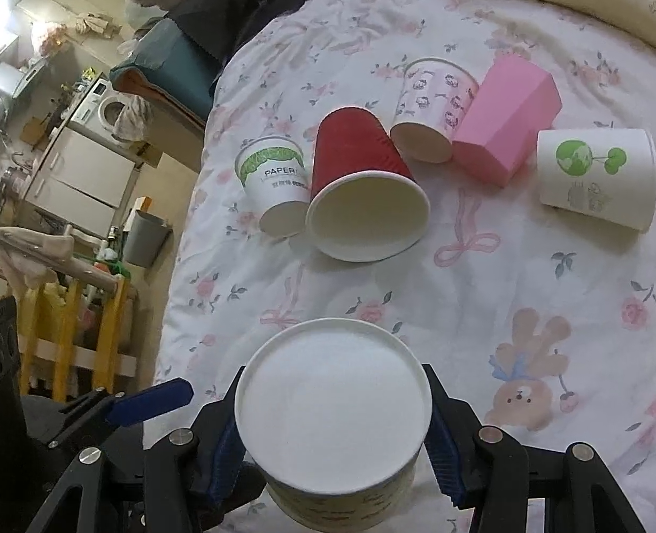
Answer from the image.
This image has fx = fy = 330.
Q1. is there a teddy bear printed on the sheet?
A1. Yes, there is.

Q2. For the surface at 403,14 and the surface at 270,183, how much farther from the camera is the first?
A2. About 3.7 inches further away.

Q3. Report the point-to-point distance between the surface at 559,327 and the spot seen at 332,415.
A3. About 6.4 inches, straight-line.

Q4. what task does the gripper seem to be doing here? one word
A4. Grasping

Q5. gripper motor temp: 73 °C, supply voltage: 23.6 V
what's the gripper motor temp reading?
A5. The gripper motor temp is 73 °C.

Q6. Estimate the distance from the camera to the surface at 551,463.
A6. Its depth is about 2.3 inches.

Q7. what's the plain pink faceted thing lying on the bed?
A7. It looks like a pink paper cup with angular sides.

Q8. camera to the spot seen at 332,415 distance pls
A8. It's 3.2 inches away.

